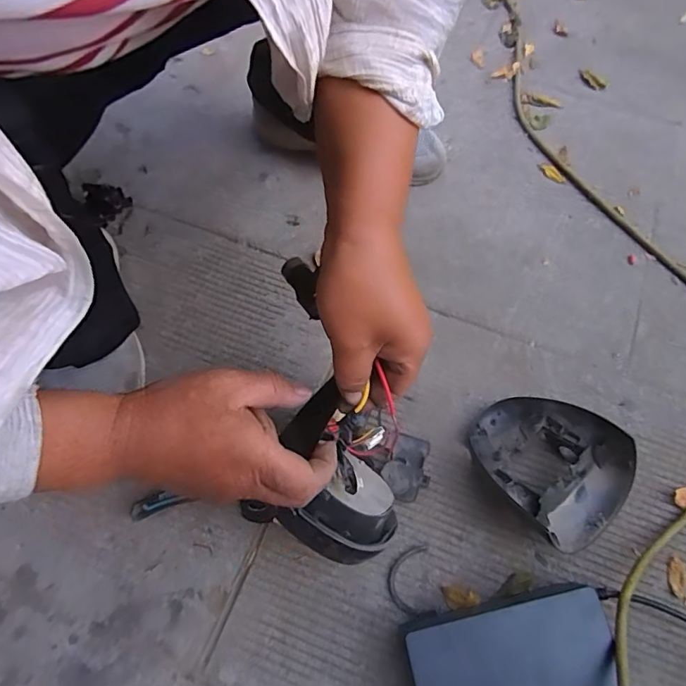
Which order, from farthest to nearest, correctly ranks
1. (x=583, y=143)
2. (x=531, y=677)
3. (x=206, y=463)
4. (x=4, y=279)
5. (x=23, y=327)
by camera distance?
(x=583, y=143) > (x=531, y=677) > (x=206, y=463) > (x=23, y=327) > (x=4, y=279)

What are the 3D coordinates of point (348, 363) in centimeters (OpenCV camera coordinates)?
(0.4, 1.3, 30.0)

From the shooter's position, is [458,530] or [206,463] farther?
[458,530]

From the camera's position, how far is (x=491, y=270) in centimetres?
55.2

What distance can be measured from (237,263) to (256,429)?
314mm

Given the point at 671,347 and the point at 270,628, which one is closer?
the point at 270,628

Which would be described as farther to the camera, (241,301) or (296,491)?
(241,301)

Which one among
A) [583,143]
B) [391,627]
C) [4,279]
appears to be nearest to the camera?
[4,279]

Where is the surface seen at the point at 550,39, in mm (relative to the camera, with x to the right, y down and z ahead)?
(311, -452, 725)

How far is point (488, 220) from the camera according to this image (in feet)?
1.92

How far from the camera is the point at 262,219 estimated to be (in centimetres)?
59.1

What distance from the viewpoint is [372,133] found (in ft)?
0.88

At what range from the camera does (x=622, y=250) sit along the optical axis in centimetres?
56.0

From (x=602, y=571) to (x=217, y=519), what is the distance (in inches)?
13.82

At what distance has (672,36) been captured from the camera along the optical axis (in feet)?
2.44

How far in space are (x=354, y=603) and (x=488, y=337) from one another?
29.2cm

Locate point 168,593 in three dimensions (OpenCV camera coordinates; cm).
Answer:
(-15.0, 21.7, 42.6)

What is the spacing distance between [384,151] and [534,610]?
343 millimetres

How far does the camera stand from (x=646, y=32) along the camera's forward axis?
0.74 m

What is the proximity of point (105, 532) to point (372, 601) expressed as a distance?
0.814 feet

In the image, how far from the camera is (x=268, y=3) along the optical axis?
194 mm

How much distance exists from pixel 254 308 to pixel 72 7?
0.38 meters

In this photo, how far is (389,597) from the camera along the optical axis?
415 mm
